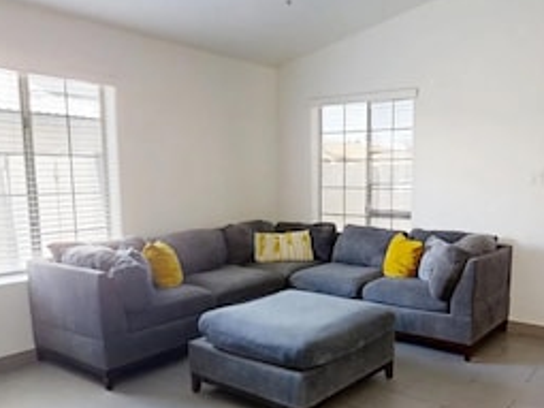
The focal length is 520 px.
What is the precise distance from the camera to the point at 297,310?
3.11 m

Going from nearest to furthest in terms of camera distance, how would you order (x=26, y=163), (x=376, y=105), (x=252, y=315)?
(x=252, y=315) → (x=26, y=163) → (x=376, y=105)

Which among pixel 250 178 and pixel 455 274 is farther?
pixel 250 178

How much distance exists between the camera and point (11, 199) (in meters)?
3.99

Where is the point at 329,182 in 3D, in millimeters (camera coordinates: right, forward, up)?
(660, 5498, 213)

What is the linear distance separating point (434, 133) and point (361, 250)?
1258 mm

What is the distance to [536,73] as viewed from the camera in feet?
12.8

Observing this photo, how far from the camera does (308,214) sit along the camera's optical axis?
5.67 metres

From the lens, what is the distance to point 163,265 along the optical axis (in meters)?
4.15

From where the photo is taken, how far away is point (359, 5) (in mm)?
4391

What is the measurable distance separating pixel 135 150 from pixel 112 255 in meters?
1.24

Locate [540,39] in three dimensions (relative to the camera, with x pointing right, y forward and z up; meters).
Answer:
(2.11, 3.85, 1.28)

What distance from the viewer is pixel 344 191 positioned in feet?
17.7

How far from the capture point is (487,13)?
4130 millimetres

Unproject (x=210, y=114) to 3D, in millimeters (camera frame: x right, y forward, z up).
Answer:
(-531, 5163, 837)

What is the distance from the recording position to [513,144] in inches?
159

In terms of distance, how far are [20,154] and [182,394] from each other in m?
2.09

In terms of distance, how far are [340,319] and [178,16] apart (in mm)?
2710

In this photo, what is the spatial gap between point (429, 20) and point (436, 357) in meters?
2.88

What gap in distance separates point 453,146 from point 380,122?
87cm

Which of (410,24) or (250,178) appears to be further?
(250,178)

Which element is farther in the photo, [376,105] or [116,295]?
[376,105]

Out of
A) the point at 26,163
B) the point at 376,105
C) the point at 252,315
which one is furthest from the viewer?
the point at 376,105
